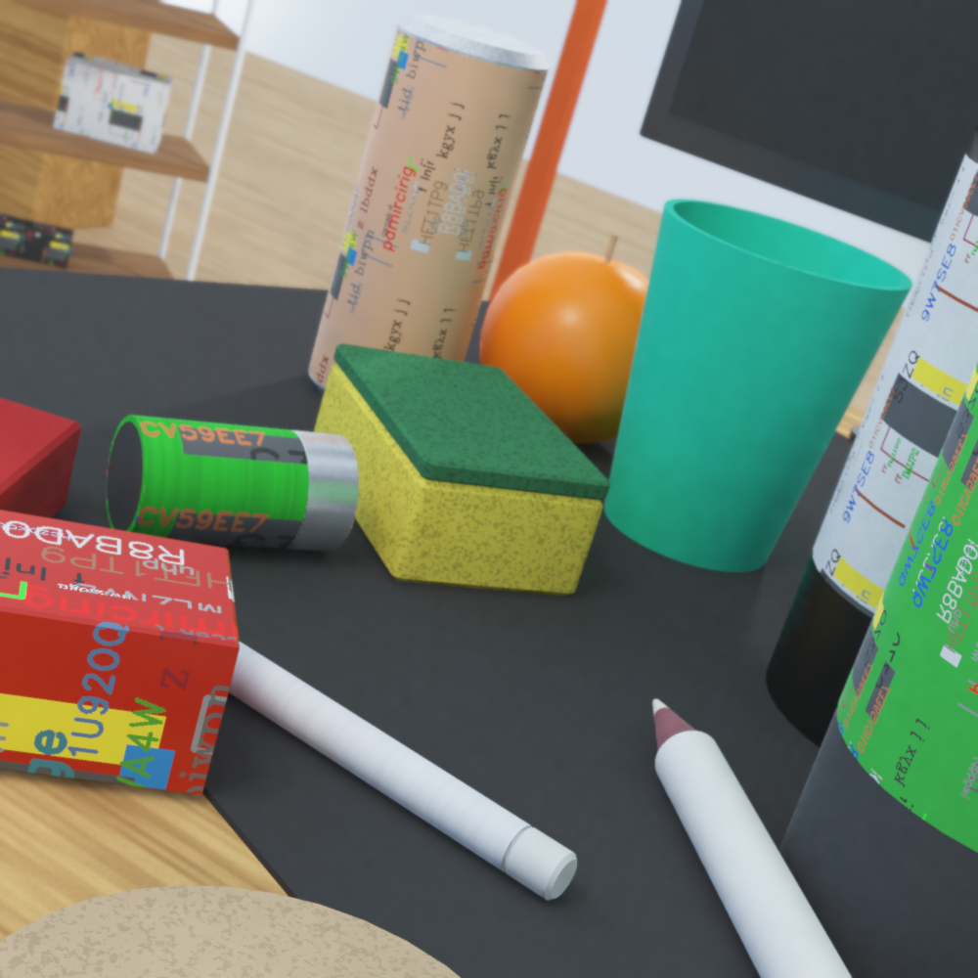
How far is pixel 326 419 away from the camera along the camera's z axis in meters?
0.531

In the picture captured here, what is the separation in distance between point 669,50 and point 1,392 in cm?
28.2

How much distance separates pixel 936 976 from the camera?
13.57 inches

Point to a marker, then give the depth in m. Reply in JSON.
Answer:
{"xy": [404, 776], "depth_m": 0.361}

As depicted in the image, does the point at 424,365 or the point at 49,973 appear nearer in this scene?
the point at 49,973

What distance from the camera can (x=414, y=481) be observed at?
0.463 metres

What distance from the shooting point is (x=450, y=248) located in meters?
0.567

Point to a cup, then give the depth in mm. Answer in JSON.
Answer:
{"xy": [740, 378], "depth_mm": 517}

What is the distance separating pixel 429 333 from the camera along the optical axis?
578mm

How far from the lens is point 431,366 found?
53.6 centimetres

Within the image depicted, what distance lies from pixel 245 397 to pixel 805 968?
312mm

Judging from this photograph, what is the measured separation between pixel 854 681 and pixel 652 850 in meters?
0.059

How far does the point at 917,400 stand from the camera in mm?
426

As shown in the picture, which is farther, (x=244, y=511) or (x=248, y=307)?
(x=248, y=307)

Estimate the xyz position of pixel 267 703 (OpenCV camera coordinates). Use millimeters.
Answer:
(-50, 48, 379)

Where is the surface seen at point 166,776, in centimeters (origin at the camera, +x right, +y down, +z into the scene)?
(-6.6, 5.9, 34.5)

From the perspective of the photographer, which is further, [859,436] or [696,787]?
[859,436]

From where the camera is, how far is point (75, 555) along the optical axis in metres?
0.351

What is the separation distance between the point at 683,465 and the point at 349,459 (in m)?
0.124
